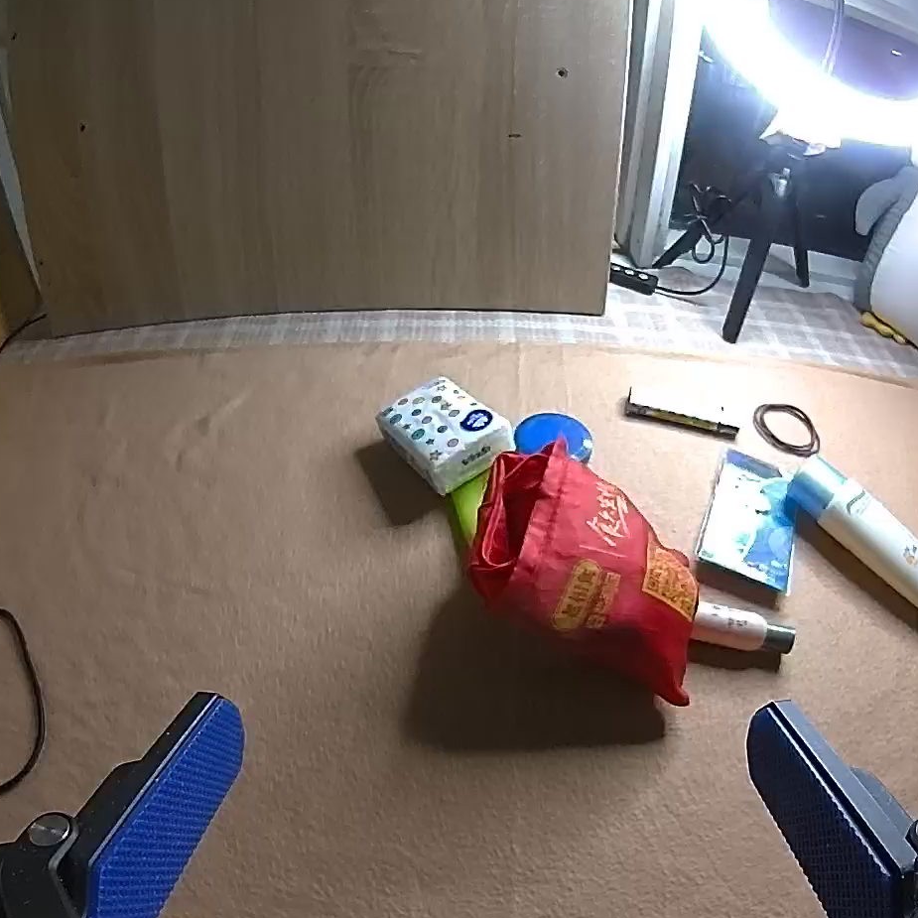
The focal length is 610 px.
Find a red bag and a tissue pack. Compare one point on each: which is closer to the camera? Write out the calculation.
Red bag: pixel (582, 572), depth ≈ 26.4 cm
Tissue pack: pixel (446, 431), depth ≈ 35.1 cm
Comparison: 26.4 < 35.1
Closer: red bag
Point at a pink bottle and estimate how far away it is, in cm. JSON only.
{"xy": [743, 629], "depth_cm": 29.5}
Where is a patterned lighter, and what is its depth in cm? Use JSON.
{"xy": [681, 410], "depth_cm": 41.4}
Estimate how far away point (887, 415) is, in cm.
44.2
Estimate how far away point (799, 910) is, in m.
0.216
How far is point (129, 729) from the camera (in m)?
0.263
